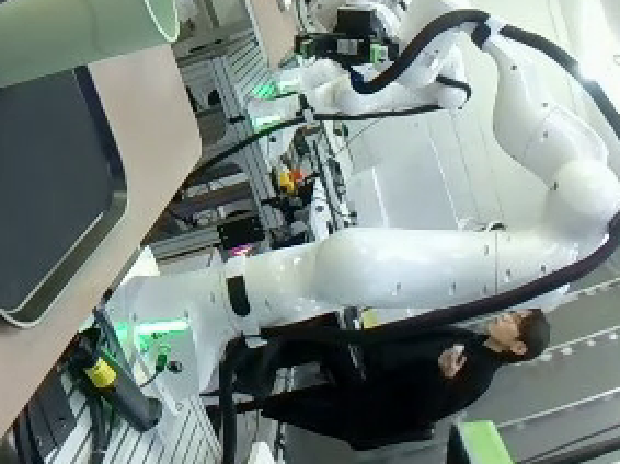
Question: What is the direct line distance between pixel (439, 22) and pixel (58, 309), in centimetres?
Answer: About 75.9 cm, straight-line.

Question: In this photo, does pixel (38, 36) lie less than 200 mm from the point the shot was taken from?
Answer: no

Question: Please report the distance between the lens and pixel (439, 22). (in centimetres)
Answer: 115.5 cm or so.

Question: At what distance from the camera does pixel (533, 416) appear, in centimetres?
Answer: Close to 419.2 cm.

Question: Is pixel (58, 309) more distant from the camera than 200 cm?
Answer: no

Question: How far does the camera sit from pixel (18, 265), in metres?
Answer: I'd estimate 0.592 m.

